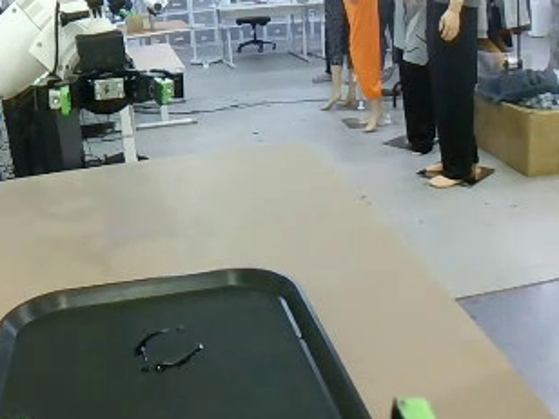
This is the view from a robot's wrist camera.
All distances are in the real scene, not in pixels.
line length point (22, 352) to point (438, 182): 3103 millimeters
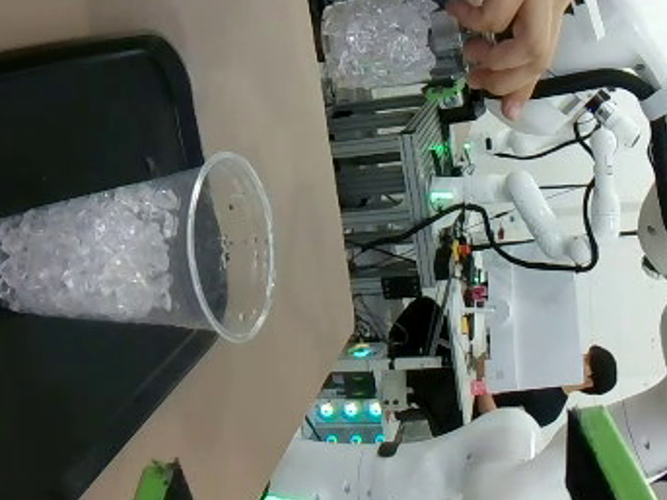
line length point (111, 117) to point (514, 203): 2147 millimeters
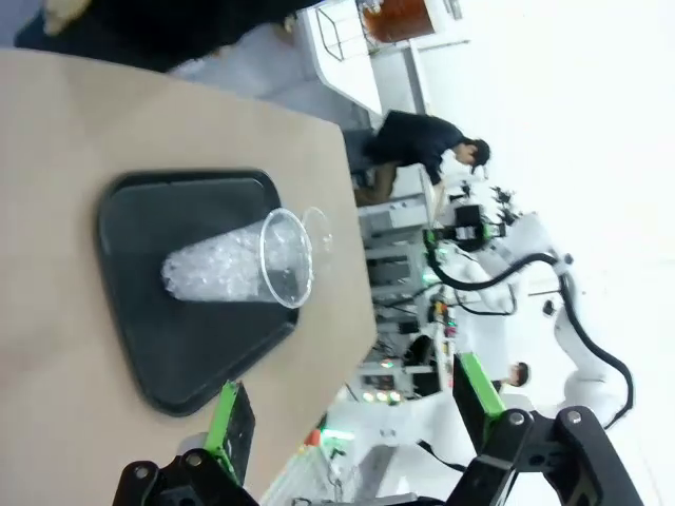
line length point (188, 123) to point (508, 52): 4059 millimeters
